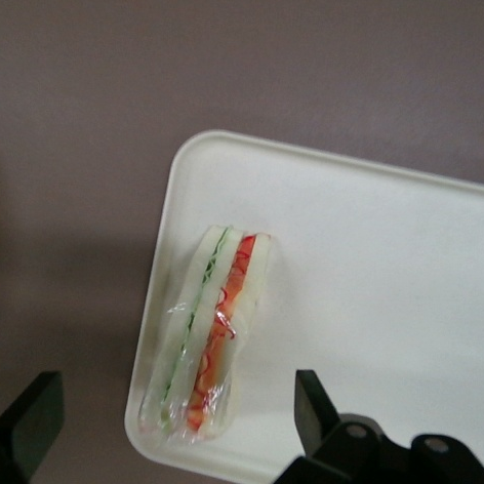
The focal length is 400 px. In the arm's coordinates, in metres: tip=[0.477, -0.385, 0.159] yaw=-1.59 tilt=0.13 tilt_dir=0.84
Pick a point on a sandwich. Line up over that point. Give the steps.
Sandwich: pixel (207, 331)
Where the gripper would land: (228, 305)
Offset right in the picture: about -0.014 m
Offset up in the picture: about -0.016 m
Picture right, in the arm's axes = (cos(yaw), sin(yaw)) = (cos(-1.59), sin(-1.59)) = (-0.019, -1.000)
Picture up, in the arm's axes = (-sin(yaw), cos(yaw)) = (1.000, -0.019)
Move = offset right * picture right + offset up * picture up = -0.014 * (-0.019, -1.000) + (-0.016) * (1.000, -0.019) = (-0.016, 0.014) m
Target = tip + move = (0.477, -0.385) + (-0.016, 0.014) = (0.461, -0.371) m
Distance to move = sqrt((-0.016)^2 + 0.014^2) = 0.021 m
Lined up before the move (within 0.02 m)? 0.021 >= 0.02, so no
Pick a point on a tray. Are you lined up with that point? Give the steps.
Tray: pixel (391, 311)
Where the gripper would land: (228, 305)
Offset right in the picture: about 0.121 m
Offset up in the picture: about -0.012 m
Picture right, in the arm's axes = (cos(yaw), sin(yaw)) = (cos(-1.59), sin(-1.59)) = (-0.019, -1.000)
Picture up, in the arm's axes = (-sin(yaw), cos(yaw)) = (1.000, -0.019)
Move = offset right * picture right + offset up * picture up = 0.121 * (-0.019, -1.000) + (-0.012) * (1.000, -0.019) = (-0.014, -0.121) m
Target = tip + move = (0.477, -0.385) + (-0.014, -0.121) = (0.463, -0.506) m
Distance to move = sqrt((-0.014)^2 + (-0.121)^2) = 0.122 m
Lined up (within 0.02 m)? 0.122 >= 0.02, so no
